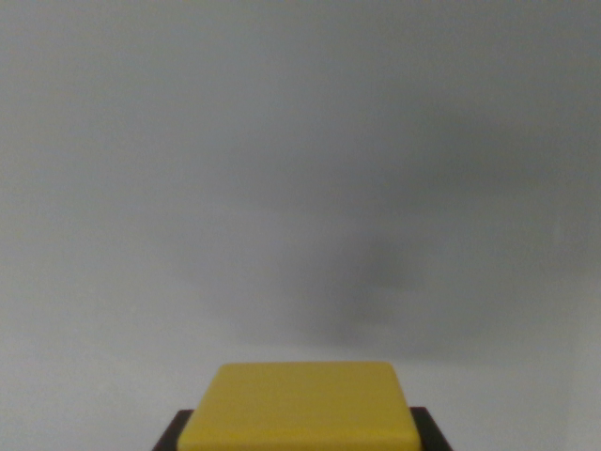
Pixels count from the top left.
**Question:** the depth at the point at 269,156? Tell me briefly.
**Answer:** The depth is 19.9 centimetres.

**Question:** What's the camera's distance to the point at 73,230? Tell me briefly.
**Answer:** Close to 20.5 centimetres.

**Question:** Need depth of the point at 229,105 from the camera. Tell me briefly.
**Answer:** Close to 19.7 centimetres.

**Question:** Quick one: depth of the point at 149,211? Tell me briefly.
**Answer:** Maybe 20.3 centimetres.

**Question:** Let me know whether the point at 119,291 is farther from the camera than 9 centimetres.
**Answer:** yes

**Question:** What's the camera depth reading for the point at 59,328? Tell me briefly.
**Answer:** I'd estimate 21.0 centimetres.

**Question:** How far away does the point at 105,174 sit from the point where this was shot? Tell me briefly.
**Answer:** 20.2 centimetres or so.

**Question:** Give me the direct distance from the point at 59,328 to the point at 105,174. Tell me briefly.
**Answer:** Straight line: 5.9 centimetres.

